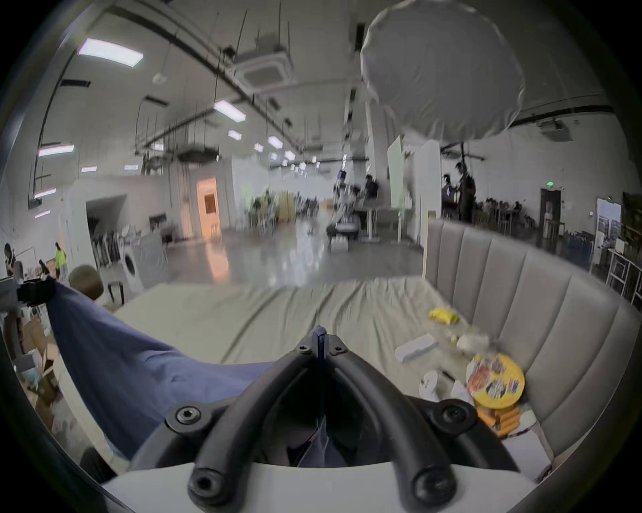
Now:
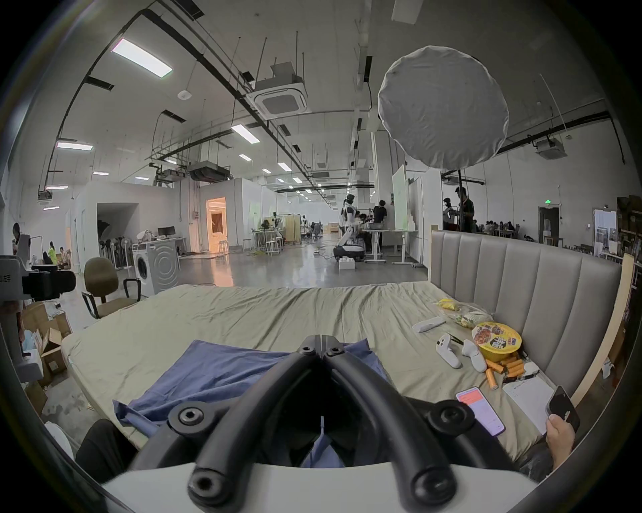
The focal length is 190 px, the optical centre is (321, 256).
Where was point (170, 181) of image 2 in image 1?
[159, 167]
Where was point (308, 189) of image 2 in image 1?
[302, 164]
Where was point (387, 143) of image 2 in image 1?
[382, 114]
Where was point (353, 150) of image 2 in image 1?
[347, 123]
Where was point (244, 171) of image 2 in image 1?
[235, 150]
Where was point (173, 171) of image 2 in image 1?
[160, 157]
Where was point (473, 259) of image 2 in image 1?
[478, 260]
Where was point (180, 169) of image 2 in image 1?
[167, 154]
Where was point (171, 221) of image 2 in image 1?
[162, 209]
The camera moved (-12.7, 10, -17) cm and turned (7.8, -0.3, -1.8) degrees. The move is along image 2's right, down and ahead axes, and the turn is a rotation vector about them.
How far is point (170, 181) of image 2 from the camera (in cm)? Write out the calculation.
Same point in image 1: (159, 167)
Lens distortion: too large to triangulate
Depth ≈ 577.7 cm
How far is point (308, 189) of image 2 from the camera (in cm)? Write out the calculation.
Same point in image 1: (302, 164)
Lens distortion: too large to triangulate
Depth ≈ 745.5 cm
